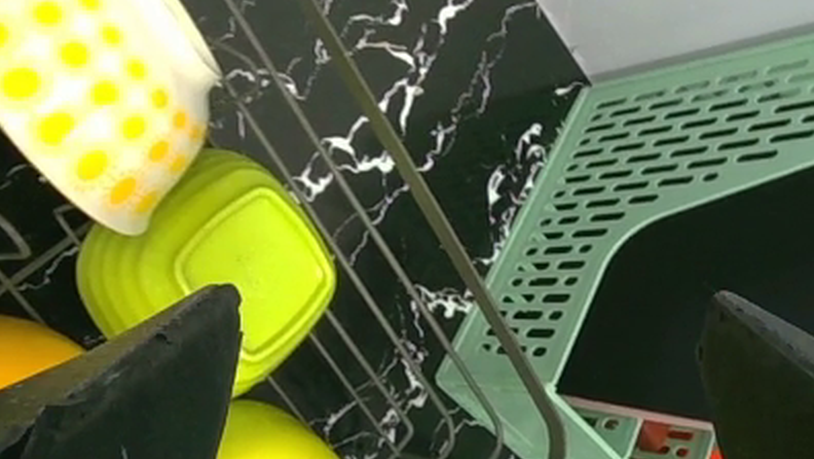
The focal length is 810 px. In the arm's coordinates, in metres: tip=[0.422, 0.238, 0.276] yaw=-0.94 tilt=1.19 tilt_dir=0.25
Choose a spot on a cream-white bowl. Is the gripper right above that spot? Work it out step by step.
Cream-white bowl: pixel (68, 36)
Spot straight below the gripper: (42, 329)
Gap right in the picture ≈ -0.032 m (as if seen from straight overhead; perspective puts the point's pixel right of the landing spot)
Gap up in the picture ≈ 0.087 m
Picture right, in the arm's axes = (cos(yaw), sin(yaw)) = (cos(-0.94), sin(-0.94)) = (0.590, -0.808)
Picture up, in the arm's axes = (-sin(yaw), cos(yaw)) = (0.808, 0.590)
Move = gap right × picture right + gap up × picture up = -0.032 × (0.590, -0.808) + 0.087 × (0.808, 0.590) = (0.051, 0.077) m
Goal = tip + move = (0.422, 0.238) + (0.051, 0.077) = (0.473, 0.315) m
Distance to move = √(0.051² + 0.077²) = 0.092 m
Lined up (within 0.02 m)? 0.092 ≥ 0.02, so no
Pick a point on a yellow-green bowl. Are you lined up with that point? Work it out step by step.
Yellow-green bowl: pixel (229, 227)
Spot straight below the gripper: (42, 329)
Gap right in the picture ≈ 0.048 m
Gap up in the picture ≈ 0.040 m
Picture right, in the arm's axes = (cos(yaw), sin(yaw)) = (cos(-0.94), sin(-0.94)) = (0.590, -0.808)
Picture up, in the arm's axes = (-sin(yaw), cos(yaw)) = (0.808, 0.590)
Move = gap right × picture right + gap up × picture up = 0.048 × (0.590, -0.808) + 0.040 × (0.808, 0.590) = (0.061, -0.015) m
Goal = tip + move = (0.422, 0.238) + (0.061, -0.015) = (0.483, 0.223) m
Distance to move = √(0.061² + (-0.015)²) = 0.063 m
Lined up (within 0.02 m)? 0.063 ≥ 0.02, so no
